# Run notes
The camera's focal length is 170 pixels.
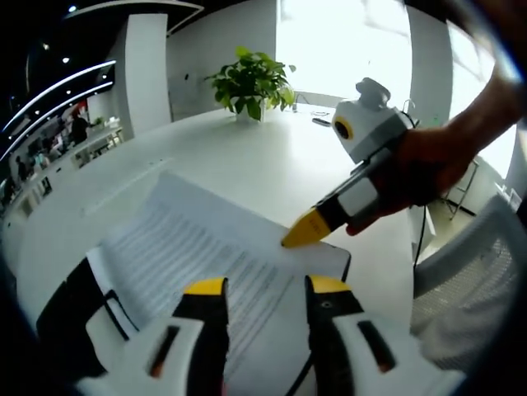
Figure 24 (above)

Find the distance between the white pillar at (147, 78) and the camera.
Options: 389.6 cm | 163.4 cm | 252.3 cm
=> 163.4 cm
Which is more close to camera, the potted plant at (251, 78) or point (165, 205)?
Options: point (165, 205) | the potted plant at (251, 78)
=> point (165, 205)
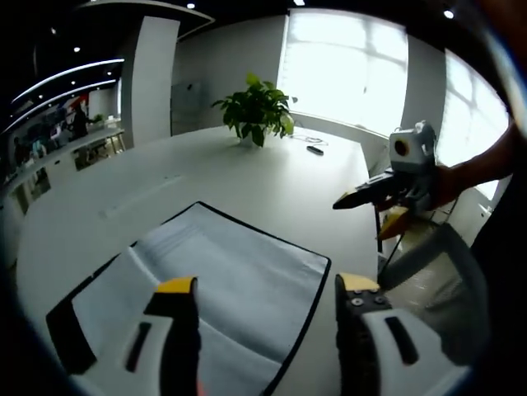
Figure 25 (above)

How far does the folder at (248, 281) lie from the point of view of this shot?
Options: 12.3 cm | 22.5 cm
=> 22.5 cm
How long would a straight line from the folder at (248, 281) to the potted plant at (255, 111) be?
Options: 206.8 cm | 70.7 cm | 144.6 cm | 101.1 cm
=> 70.7 cm
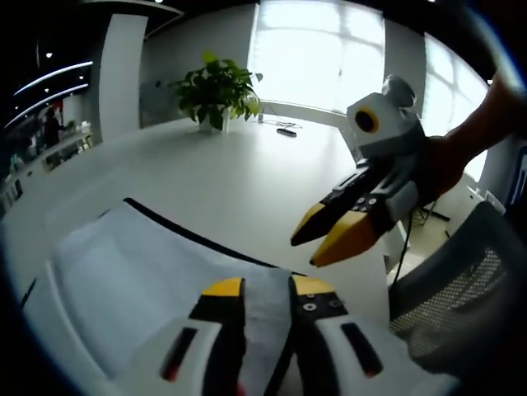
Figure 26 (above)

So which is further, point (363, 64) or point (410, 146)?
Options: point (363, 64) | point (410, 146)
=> point (363, 64)
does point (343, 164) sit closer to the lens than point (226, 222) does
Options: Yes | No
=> No
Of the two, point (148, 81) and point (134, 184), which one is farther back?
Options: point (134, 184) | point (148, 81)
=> point (148, 81)
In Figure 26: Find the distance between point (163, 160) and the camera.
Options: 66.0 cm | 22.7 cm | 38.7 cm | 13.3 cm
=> 38.7 cm
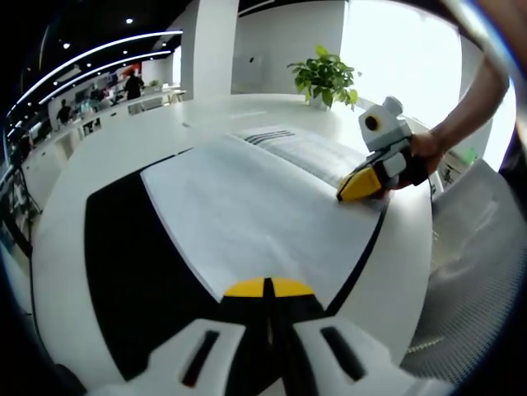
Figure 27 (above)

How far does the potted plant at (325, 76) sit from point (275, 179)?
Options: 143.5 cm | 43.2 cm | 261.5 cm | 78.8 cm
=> 78.8 cm
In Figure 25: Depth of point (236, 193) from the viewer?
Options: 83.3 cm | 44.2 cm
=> 44.2 cm
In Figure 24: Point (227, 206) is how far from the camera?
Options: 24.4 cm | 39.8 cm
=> 24.4 cm
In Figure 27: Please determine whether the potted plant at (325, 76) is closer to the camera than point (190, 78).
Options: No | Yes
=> Yes
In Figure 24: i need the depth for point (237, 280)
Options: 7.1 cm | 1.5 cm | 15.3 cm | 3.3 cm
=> 15.3 cm
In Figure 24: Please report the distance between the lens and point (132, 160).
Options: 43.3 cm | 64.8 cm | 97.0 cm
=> 43.3 cm
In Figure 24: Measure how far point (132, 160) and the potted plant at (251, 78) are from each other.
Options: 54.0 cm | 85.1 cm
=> 54.0 cm
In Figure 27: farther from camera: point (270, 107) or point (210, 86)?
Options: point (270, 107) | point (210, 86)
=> point (210, 86)
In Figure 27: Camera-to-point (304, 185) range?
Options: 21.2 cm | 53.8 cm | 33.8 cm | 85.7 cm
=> 21.2 cm
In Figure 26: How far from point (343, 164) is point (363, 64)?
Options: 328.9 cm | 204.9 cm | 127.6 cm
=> 204.9 cm
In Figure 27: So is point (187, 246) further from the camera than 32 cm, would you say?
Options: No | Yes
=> No
